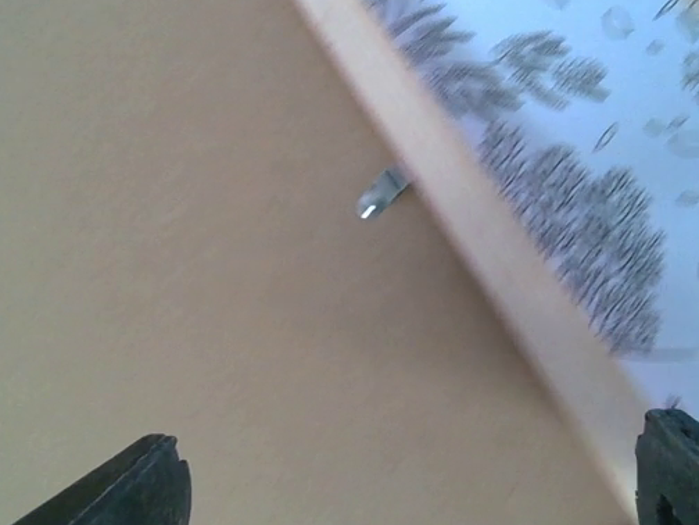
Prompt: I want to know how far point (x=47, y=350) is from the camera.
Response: about 7.9 inches

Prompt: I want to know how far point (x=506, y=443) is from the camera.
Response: about 5.6 inches

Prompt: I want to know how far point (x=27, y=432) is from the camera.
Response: about 7.9 inches

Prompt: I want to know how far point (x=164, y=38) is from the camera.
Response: about 8.2 inches

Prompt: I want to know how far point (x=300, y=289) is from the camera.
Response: about 6.7 inches

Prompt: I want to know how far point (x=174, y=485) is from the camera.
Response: about 3.6 inches

